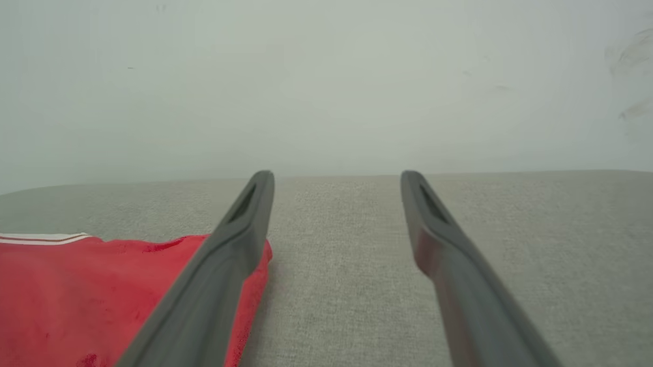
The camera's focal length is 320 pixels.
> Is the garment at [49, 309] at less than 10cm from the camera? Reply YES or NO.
NO
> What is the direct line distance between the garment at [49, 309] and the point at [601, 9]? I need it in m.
Roughly 0.704m
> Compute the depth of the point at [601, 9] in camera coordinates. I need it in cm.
Roughly 41.7cm
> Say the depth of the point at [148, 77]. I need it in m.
Roughly 0.598m
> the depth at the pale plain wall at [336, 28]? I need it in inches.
Roughly 19.5in
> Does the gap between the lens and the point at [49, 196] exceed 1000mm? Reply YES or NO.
NO
